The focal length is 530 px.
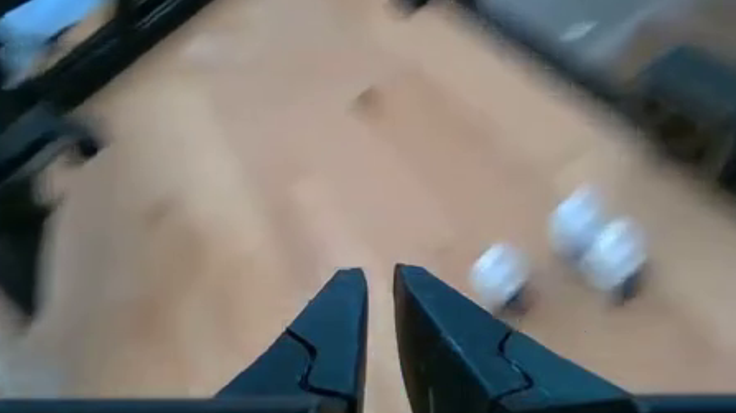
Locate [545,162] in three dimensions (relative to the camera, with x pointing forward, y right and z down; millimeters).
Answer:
(286, 92, -23)

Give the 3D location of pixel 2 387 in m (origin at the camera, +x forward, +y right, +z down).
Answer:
(0.316, -0.228, 0.113)

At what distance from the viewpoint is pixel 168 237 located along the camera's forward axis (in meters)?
0.364

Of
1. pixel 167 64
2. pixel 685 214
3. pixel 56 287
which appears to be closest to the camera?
pixel 685 214

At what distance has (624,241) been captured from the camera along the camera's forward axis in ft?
0.681

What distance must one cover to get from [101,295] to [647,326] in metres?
0.329

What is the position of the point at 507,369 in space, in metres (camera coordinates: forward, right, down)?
(0.067, 0.017, 0.020)

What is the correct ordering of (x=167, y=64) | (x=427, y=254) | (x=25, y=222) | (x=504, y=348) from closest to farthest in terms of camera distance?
(x=504, y=348), (x=427, y=254), (x=25, y=222), (x=167, y=64)

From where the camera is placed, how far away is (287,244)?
0.321 m

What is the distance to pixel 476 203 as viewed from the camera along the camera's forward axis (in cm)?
28.8

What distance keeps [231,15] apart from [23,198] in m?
0.264

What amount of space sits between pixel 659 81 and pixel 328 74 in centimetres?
22.4

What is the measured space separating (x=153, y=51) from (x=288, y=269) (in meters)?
0.321

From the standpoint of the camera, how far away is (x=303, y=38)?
1.385 ft

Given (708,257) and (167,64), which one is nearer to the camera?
(708,257)

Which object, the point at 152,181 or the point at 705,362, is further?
the point at 152,181

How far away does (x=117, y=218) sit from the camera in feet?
1.302

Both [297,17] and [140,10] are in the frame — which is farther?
[140,10]

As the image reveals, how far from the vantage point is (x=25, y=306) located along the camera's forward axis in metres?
0.305

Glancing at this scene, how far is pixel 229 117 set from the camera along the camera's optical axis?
1.334 ft

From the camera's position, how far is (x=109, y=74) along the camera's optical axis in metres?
0.517

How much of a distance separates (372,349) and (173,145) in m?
0.248

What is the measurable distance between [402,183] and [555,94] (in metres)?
0.098
